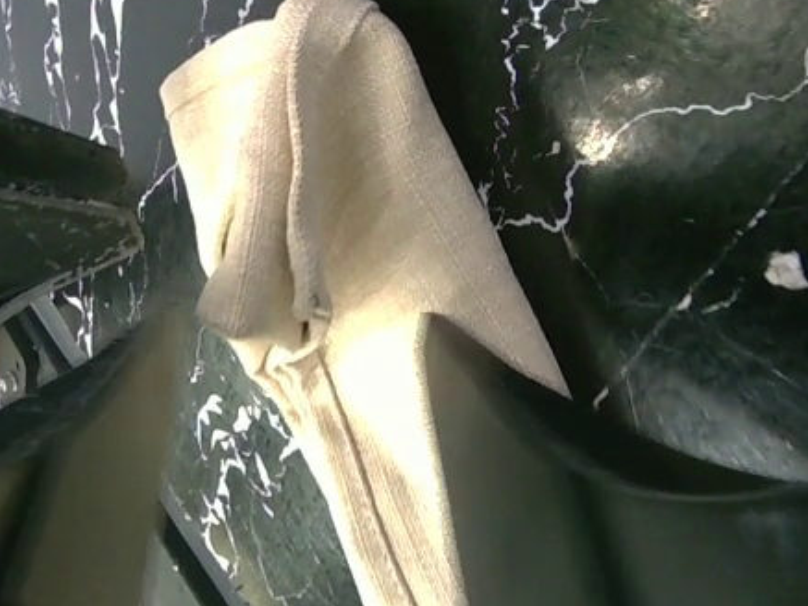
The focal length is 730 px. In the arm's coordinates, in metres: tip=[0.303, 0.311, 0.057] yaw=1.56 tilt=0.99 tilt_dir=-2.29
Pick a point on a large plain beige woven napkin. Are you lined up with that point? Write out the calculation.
Large plain beige woven napkin: at (344, 228)
Spot straight below the gripper: (383, 292)
Gap right in the picture ~ -0.009 m
Gap up in the picture ~ 0.014 m
Picture right, in the arm's axes = (cos(yaw), sin(yaw)) = (cos(1.56), sin(1.56)) = (0.011, 1.000)
Picture up, in the arm's axes = (-sin(yaw), cos(yaw)) = (-1.000, 0.011)
Move = gap right * picture right + gap up * picture up = -0.009 * (0.011, 1.000) + 0.014 * (-1.000, 0.011) = (-0.014, -0.009) m
Target = tip + move = (0.303, 0.311) + (-0.014, -0.009) = (0.289, 0.302) m
Length of the move = sqrt((-0.014)**2 + (-0.009)**2) = 0.017 m
Lined up (within 0.02 m)? 0.017 < 0.02, so yes
